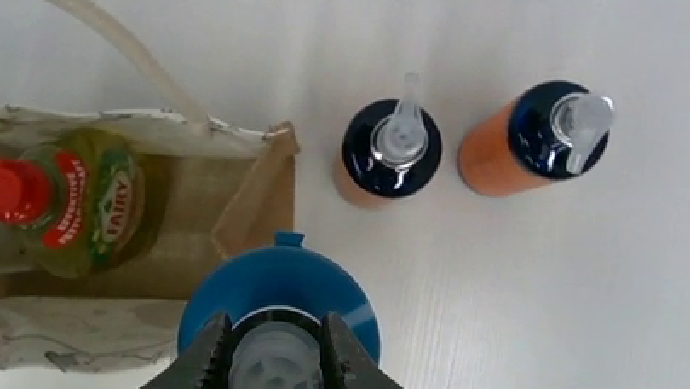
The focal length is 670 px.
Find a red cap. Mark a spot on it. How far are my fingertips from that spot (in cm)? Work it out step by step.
Where the fingertips would meet: pixel (276, 318), depth ≈ 14.9 cm
Red cap: pixel (14, 186), depth ≈ 30.1 cm
Ahead = object depth - fingertip depth = 30.1 - 14.9 = 15.2 cm
Right of the fingertips ≈ -12.2 cm
Down from the fingertips ≈ -3.9 cm
Straight-line distance = sqrt(ahead^2 + right^2 + down^2) = sqrt(15.2^2 + (-12.2)^2 + (-3.9)^2) = 19.9 cm
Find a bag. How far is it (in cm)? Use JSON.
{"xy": [101, 323], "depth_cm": 40.6}
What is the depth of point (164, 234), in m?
0.50
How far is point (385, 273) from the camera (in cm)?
50.0
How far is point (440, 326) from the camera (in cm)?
49.8
